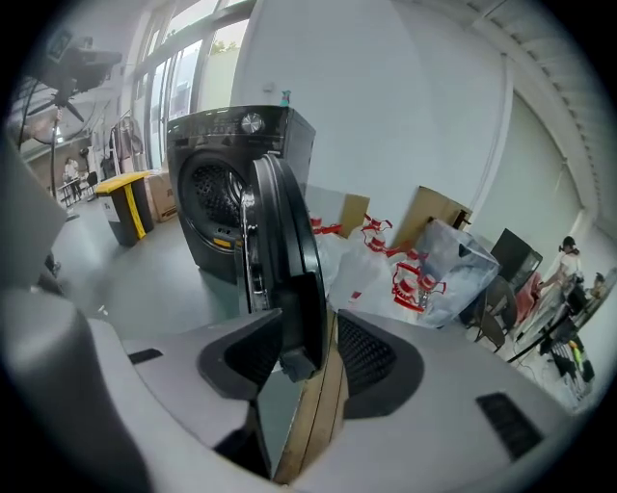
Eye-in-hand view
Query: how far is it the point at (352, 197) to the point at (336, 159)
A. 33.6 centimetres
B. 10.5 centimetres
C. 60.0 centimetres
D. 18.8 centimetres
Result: A
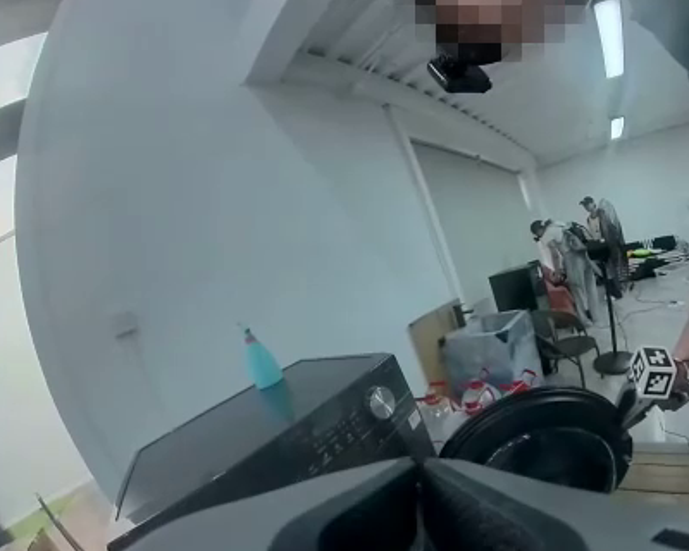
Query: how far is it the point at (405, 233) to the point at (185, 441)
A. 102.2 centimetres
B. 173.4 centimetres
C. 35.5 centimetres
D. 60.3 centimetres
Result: B
